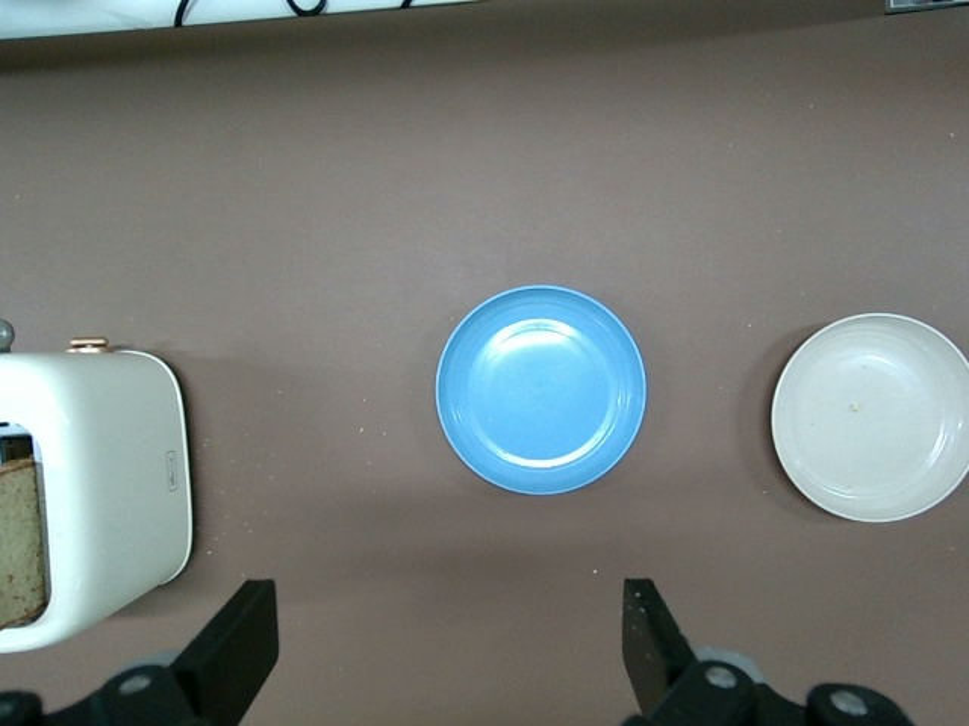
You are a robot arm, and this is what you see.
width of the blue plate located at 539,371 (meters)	0.199
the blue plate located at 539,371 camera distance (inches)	22.4
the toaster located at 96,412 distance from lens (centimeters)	45.3
